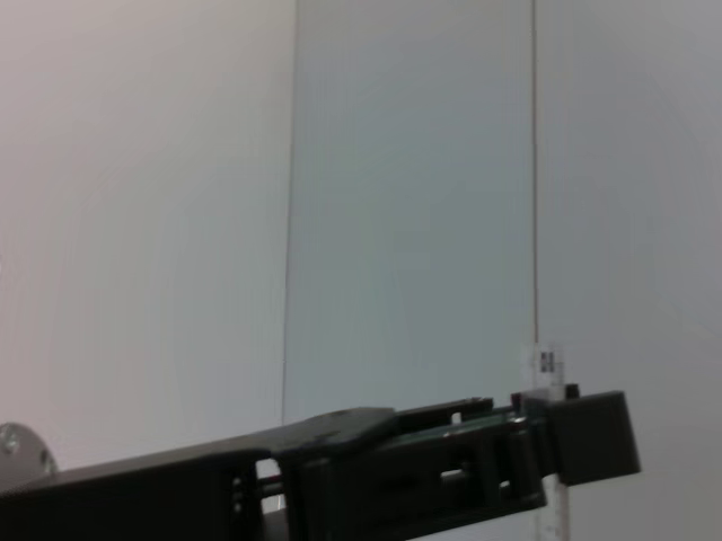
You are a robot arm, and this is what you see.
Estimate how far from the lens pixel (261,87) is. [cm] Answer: 85.1 centimeters
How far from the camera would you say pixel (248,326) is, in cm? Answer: 82.3 centimeters
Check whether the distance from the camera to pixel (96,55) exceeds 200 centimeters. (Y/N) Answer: N
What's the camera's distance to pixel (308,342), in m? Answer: 0.815 meters
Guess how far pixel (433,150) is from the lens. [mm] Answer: 660 millimeters
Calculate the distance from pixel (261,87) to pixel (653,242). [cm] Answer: 54.8 centimeters
